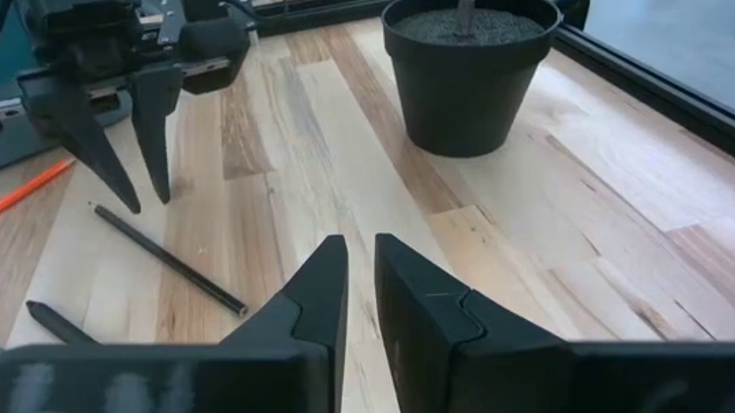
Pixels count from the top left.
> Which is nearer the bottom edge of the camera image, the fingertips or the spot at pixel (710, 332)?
the spot at pixel (710, 332)
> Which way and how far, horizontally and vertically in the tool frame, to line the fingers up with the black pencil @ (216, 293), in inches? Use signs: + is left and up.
(2.8, -4.1)
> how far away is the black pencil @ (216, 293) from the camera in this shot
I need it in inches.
10.5
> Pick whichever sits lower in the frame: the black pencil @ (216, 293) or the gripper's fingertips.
the black pencil @ (216, 293)
